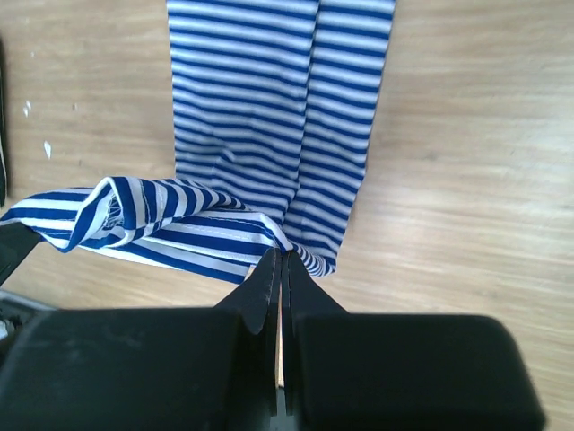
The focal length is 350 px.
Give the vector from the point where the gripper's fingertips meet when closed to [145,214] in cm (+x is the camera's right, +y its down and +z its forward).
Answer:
(-5.3, -1.8, -1.3)

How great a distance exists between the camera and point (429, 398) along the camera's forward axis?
30mm

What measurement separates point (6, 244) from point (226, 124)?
0.152 m

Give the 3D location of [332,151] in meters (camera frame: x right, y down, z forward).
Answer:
(0.030, -0.043, 0.239)

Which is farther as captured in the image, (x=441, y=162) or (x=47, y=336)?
(x=441, y=162)

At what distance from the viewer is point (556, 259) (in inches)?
8.42

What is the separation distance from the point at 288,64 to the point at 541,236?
0.189 m

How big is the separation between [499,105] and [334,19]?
107mm

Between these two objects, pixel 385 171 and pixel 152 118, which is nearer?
pixel 385 171

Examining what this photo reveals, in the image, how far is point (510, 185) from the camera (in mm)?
209

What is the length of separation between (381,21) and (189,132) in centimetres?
15.7

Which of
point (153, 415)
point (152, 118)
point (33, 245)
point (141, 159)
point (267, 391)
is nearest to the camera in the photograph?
point (153, 415)

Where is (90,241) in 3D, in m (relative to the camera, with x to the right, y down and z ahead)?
(-0.085, 0.011, 0.150)

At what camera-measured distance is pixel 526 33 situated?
0.180 metres

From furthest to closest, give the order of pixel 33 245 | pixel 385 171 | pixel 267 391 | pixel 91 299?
1. pixel 91 299
2. pixel 385 171
3. pixel 33 245
4. pixel 267 391

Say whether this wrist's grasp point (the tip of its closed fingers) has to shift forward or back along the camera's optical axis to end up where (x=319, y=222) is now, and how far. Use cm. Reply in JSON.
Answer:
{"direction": "forward", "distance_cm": 11.3}

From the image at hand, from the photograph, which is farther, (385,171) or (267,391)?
(385,171)

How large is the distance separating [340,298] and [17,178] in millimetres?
387

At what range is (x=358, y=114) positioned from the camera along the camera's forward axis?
0.726 ft

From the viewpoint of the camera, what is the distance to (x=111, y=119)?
0.311 m

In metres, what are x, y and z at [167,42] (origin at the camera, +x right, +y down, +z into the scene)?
(-0.091, -0.129, 0.261)

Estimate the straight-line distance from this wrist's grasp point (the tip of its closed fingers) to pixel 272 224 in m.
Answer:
0.015

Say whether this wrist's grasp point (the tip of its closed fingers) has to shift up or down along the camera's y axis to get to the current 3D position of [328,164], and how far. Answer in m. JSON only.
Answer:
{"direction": "up", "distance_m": 0.053}

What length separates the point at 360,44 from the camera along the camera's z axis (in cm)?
20.5

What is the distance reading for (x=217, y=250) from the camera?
0.154 metres

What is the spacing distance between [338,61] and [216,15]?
90 millimetres

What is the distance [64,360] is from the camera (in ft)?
0.104
